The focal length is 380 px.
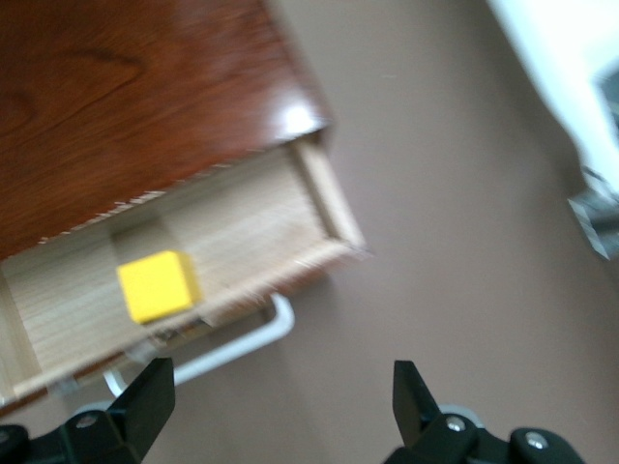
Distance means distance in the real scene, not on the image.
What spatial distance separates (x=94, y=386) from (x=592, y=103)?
2.202 ft

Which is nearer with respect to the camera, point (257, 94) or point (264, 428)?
point (257, 94)

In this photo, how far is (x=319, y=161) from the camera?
325 millimetres

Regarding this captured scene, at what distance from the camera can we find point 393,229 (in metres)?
0.493

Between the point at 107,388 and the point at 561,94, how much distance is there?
64.5 centimetres

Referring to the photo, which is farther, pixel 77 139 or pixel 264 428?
pixel 264 428

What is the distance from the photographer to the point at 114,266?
0.354m

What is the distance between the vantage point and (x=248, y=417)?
0.455 metres

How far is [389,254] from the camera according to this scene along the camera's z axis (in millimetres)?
489

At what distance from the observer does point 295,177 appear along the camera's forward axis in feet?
1.209

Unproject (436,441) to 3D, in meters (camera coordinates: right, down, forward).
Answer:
(0.033, 0.055, 0.097)

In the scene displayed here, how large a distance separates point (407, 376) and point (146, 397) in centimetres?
8.9

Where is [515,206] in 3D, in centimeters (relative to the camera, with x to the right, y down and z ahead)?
(27.6, -3.7, 50.5)

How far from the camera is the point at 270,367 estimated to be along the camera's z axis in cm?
46.4

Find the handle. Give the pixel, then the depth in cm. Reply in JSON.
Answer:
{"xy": [231, 347], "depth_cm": 32.7}

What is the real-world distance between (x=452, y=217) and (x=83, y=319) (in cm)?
44.1

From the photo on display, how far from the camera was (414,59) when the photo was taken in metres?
0.524
